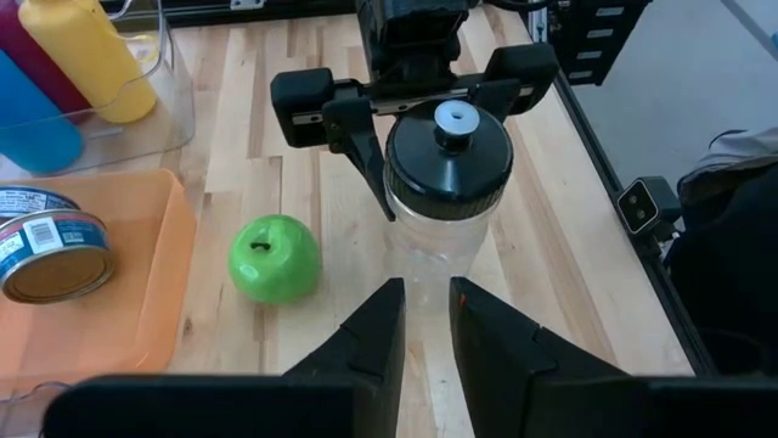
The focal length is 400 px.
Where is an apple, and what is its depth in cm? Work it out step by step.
Position in the image: (274, 250)
Endpoints: (229, 270), (317, 248)
Size in pixels = √((317 - 229)² + (270 - 248)²) = 91 px
True size ≈ 7.5 cm
Depth = focal length · true size / size in pixels = 400 · 7.5 / 91 = 33.0 cm
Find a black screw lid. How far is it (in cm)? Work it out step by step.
Position in the image: (450, 146)
Endpoints: (387, 160), (512, 160)
Size in pixels = 512 - 387 = 125 px
True size ≈ 6.4 cm
Depth = focal length · true size / size in pixels = 400 · 6.4 / 125 = 20.5 cm
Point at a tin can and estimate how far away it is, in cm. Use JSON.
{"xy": [55, 251], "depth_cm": 32.1}
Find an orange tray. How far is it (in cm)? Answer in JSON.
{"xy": [101, 333], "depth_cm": 36.2}
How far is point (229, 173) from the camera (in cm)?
45.8
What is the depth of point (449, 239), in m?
0.234
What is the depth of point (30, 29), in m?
0.388
